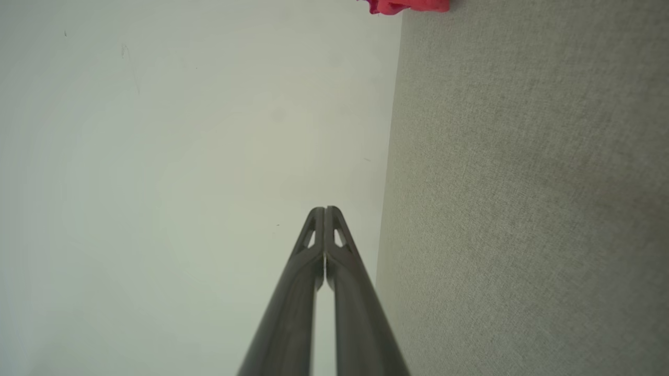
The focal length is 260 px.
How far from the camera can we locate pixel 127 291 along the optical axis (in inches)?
19.02

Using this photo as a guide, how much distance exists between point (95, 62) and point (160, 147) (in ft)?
0.536

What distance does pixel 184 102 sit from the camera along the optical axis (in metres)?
0.375

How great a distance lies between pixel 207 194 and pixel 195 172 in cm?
3.9

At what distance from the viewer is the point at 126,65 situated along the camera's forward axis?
37.8 cm

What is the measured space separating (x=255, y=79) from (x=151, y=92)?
0.155 m

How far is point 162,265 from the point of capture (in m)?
0.457

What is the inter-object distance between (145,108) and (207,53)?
0.412ft

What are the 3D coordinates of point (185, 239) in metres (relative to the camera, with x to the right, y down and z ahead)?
(-0.252, 0.089, 0.435)

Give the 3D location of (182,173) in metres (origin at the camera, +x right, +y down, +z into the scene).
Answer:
(-0.240, -0.021, 0.405)

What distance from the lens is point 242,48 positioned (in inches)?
15.31

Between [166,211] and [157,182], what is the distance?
0.050 meters

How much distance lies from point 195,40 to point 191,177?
209 millimetres

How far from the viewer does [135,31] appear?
0.371 metres

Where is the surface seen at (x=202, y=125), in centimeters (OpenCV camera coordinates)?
(-20.0, -9.4, 38.8)

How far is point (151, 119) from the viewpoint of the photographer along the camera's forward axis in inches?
14.96

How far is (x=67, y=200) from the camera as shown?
1.443 ft

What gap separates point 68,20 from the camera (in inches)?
14.35
